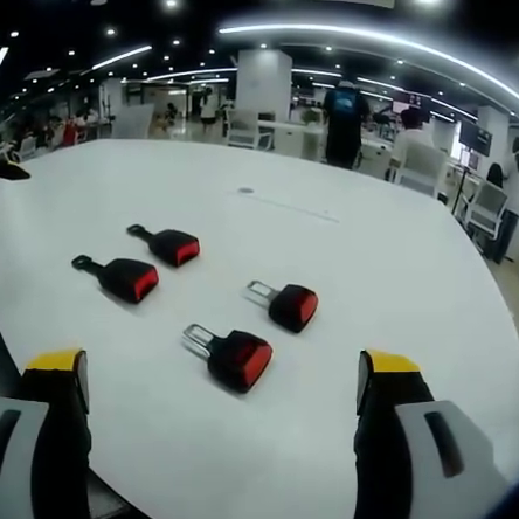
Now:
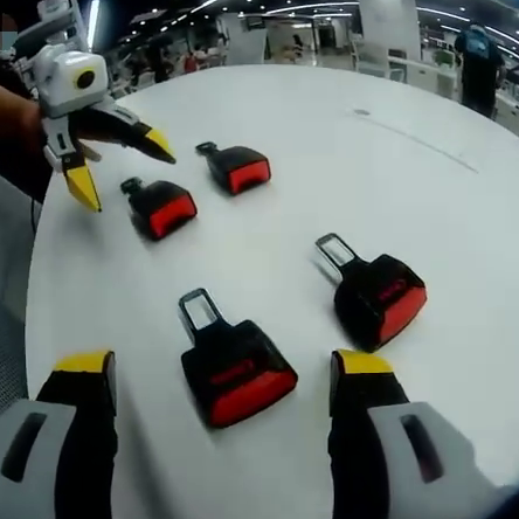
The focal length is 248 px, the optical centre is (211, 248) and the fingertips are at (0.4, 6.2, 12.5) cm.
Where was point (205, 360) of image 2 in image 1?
[224, 353]
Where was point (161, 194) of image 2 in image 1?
[134, 269]
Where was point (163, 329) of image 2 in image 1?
[173, 356]
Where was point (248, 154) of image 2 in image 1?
[180, 236]
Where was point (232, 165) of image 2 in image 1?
[174, 245]
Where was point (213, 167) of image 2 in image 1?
[153, 247]
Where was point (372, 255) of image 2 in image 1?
[281, 286]
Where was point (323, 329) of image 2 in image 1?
[269, 328]
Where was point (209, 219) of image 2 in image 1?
[166, 284]
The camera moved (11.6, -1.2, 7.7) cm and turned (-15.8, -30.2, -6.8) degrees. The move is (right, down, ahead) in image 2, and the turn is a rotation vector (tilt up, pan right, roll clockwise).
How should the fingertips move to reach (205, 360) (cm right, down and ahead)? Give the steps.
Same point in image 1: (224, 353)
Lens distortion: small
Without the rotation = (224, 353) rotated by (15.8, 30.2, 6.8) degrees = (355, 298)
Disparity in x = 355 - 205 = 150 px
Pixels from centre = 355 - 211 = 144 px
Depth = (focal length * move right - pixels from centre * move ahead) / disparity = (248 * 11.6 - 144 * 7.7) / 150 = (2876.8 - 1108.8) / 150 = 1768 / 150 = 11.8 cm
Right of the camera ≈ -0.3 cm
Down from the camera ≈ 5.7 cm
From the fingertips = (right, down, depth) - fingertips = (-0.3, 5.7, 11.8) - (0.4, 6.2, 12.5) = (-0.7, -0.5, -0.7) cm
Between the fingers? yes
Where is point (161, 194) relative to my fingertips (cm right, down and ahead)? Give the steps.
Same point in image 1: (134, 269)
Lens distortion: small
Without the rotation = (134, 269) rotated by (15.8, 30.2, 6.8) degrees = (271, 197)
Disparity in x = 271 - 161 = 110 px
Pixels from centre = 271 - 211 = 60 px
Depth = (focal length * move right - pixels from centre * move ahead) / disparity = (248 * 11.6 - 60 * 7.7) / 110 = (2876.8 - 462) / 110 = 2414.8 / 110 = 22.0 cm
Right of the camera ≈ -4.6 cm
Down from the camera ≈ -5.0 cm
From the fingertips = (right, down, depth) - fingertips = (-4.6, -5.0, 22.0) - (0.4, 6.2, 12.5) = (-5.0, -11.2, 9.5) cm
Between the fingers? no
